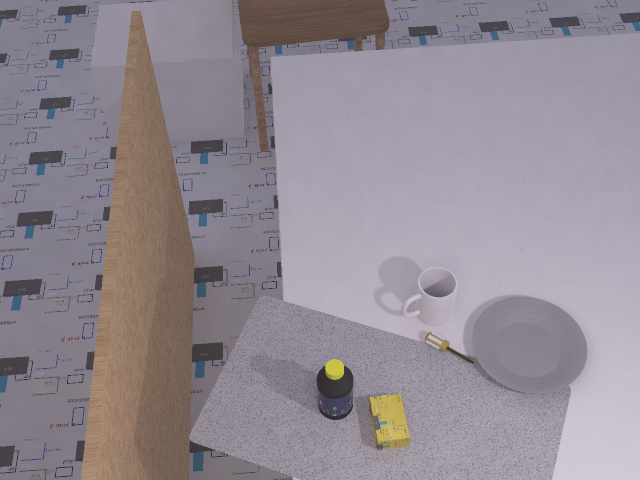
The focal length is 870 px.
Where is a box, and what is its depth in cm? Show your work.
Location: (389, 421)
Endpoints: (384, 395), (394, 447)
Span in the image = √((394 − 384)² + (447 − 395)²) = 53 px
Real span ≈ 8.6 cm
Distance = focal length × real span / span in the image = 870 × 8.6 / 53 = 141.2 cm
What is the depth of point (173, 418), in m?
2.01
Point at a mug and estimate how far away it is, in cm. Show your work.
Location: (431, 306)
Endpoints: (422, 322), (443, 268)
Span in the image = √((443 − 422)² + (322 − 268)²) = 58 px
Real span ≈ 10.5 cm
Distance = focal length × real span / span in the image = 870 × 10.5 / 58 = 157.5 cm
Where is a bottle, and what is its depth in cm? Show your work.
Location: (335, 390)
Endpoints: (317, 389), (352, 389)
Span in the image = 352 − 317 = 35 px
Real span ≈ 5.6 cm
Distance = focal length × real span / span in the image = 870 × 5.6 / 35 = 139.2 cm
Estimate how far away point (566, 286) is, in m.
1.62
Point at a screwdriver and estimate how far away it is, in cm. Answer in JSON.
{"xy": [442, 345], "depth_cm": 152.3}
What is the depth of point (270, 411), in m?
1.47
